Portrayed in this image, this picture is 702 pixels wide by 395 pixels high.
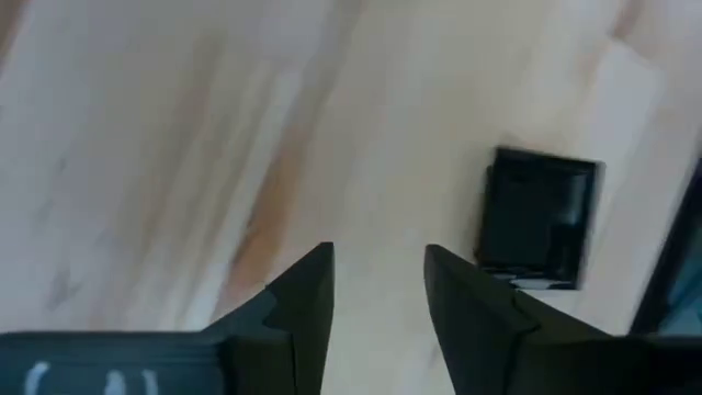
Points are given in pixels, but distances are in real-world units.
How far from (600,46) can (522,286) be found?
0.127 meters

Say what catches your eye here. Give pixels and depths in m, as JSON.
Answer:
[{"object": "plate", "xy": [539, 219], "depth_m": 0.169}]

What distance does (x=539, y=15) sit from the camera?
0.541 feet

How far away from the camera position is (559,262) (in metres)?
0.175

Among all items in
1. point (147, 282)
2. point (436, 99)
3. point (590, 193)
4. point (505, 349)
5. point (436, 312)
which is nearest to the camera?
point (505, 349)

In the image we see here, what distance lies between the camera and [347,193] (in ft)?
0.487

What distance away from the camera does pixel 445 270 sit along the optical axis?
8.7cm

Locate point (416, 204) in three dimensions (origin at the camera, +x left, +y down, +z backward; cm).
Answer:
(-2.8, 0.2, -15.8)

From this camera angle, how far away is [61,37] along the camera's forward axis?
0.114 meters

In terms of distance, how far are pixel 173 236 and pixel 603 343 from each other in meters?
0.131

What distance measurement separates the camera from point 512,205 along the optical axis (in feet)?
0.539

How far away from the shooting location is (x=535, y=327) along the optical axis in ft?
0.197

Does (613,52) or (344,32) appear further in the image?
(613,52)

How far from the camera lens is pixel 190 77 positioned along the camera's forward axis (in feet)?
0.414

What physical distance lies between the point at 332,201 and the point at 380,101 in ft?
0.150

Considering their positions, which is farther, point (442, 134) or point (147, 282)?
point (442, 134)

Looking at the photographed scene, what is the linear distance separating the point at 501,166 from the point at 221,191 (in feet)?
0.404

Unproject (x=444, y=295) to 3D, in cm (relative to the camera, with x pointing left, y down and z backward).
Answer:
(-2.3, 2.4, -8.8)
